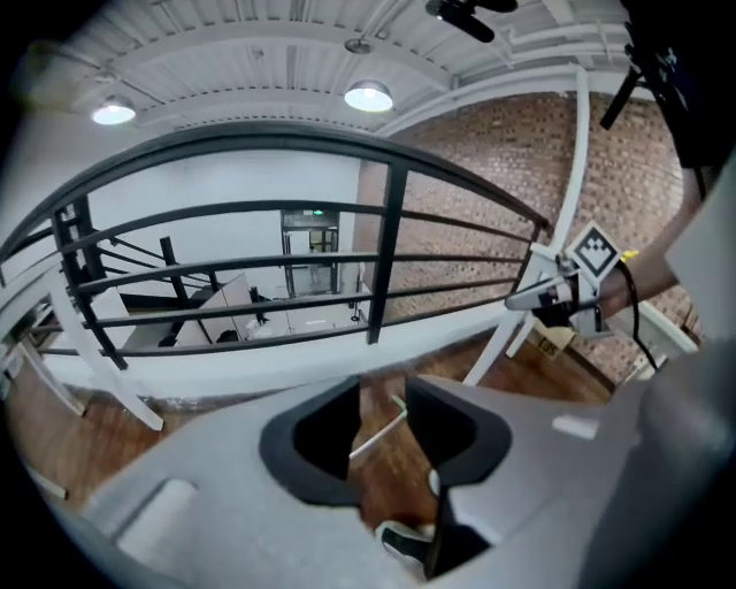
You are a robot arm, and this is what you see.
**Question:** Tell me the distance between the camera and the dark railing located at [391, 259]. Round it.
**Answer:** It's roughly 66 cm from the lens.

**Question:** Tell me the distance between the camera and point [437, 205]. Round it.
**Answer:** It's roughly 232 cm from the lens.

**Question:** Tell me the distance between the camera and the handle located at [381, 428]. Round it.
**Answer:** It's roughly 60 cm from the lens.

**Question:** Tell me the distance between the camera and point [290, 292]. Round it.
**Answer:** It's roughly 503 cm from the lens.

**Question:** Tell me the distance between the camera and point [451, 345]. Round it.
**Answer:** It's roughly 110 cm from the lens.

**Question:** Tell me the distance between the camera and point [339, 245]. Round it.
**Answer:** It's roughly 581 cm from the lens.

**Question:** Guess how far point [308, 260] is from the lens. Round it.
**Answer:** I'd estimate 52 cm.

